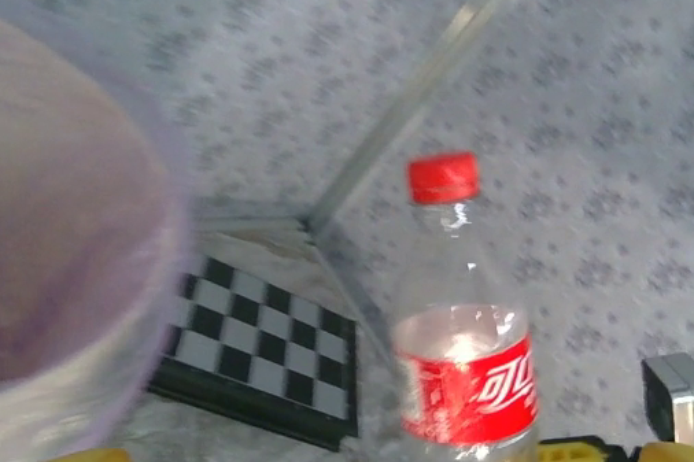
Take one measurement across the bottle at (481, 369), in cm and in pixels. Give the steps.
True size ≈ 6.1 cm
Edges: (399, 379), (531, 363)
Apparent size = sqrt((531 - 399)^2 + (379 - 363)^2) = 133 px
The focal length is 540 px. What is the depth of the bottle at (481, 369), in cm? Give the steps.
Depth = focal length * true size / apparent size = 540 * 6.1 / 133 = 24.8 cm
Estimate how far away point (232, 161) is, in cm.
71.6
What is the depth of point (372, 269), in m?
0.897
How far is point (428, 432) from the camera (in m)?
0.249
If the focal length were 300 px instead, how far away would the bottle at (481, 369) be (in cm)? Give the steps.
Depth = focal length * true size / apparent size = 300 * 6.1 / 133 = 13.8 cm
